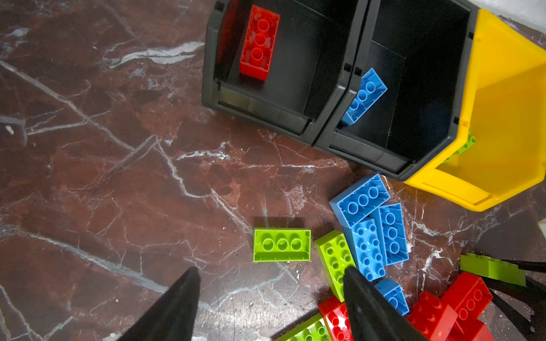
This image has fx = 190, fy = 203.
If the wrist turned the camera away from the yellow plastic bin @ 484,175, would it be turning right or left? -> left
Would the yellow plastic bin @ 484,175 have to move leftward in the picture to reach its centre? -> yes
